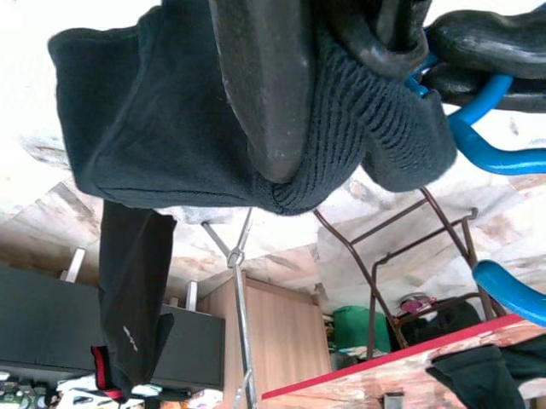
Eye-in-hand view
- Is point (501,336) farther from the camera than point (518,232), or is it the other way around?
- point (518,232)
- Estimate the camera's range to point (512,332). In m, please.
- 0.73 m
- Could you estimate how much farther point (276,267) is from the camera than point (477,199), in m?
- 0.29 m
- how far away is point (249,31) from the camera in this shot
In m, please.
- 0.06 m
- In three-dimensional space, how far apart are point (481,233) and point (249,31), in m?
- 1.82 m
